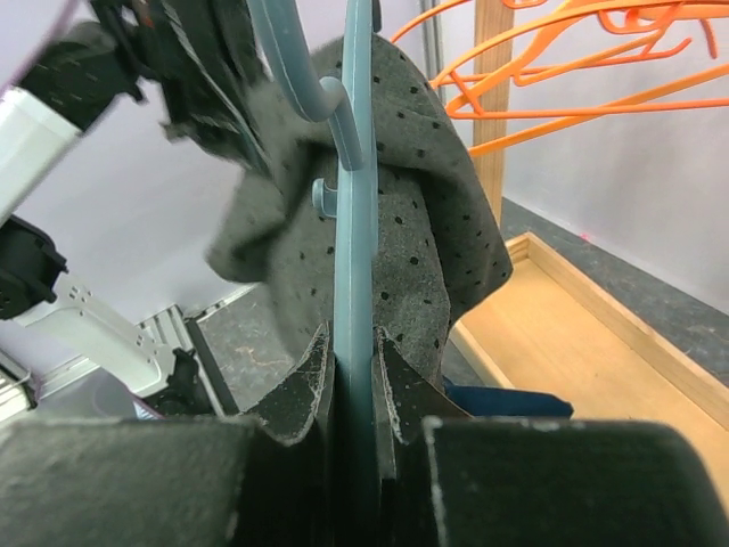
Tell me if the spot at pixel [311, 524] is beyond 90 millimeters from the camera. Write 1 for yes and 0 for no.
0
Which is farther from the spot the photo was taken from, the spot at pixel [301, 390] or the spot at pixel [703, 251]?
spot at pixel [703, 251]
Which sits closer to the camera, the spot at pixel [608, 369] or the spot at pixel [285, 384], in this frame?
spot at pixel [285, 384]
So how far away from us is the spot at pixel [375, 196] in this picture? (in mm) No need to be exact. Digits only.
138
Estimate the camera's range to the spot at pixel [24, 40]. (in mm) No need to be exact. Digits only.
606
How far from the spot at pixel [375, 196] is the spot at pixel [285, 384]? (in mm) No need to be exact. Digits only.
67
